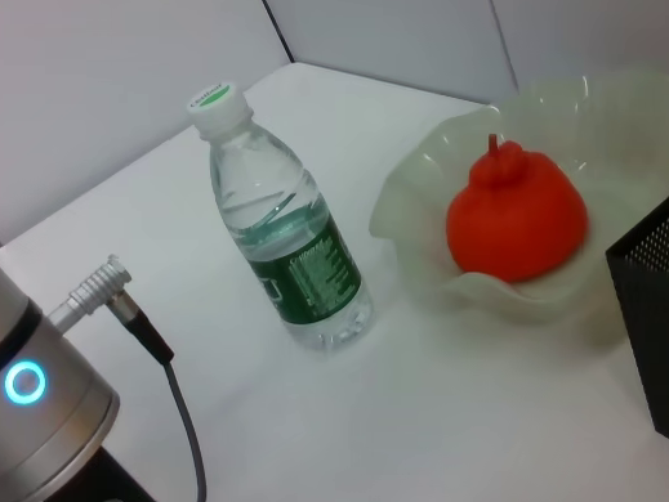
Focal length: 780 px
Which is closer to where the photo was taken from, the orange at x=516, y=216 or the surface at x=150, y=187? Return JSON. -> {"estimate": "orange at x=516, y=216"}
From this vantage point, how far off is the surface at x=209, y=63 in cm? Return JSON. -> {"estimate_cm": 90.7}
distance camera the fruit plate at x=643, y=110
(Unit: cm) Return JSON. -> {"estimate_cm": 49.1}
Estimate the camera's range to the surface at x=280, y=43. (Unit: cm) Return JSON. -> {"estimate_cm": 93.9}
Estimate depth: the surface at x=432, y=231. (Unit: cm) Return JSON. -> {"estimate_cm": 50.2}
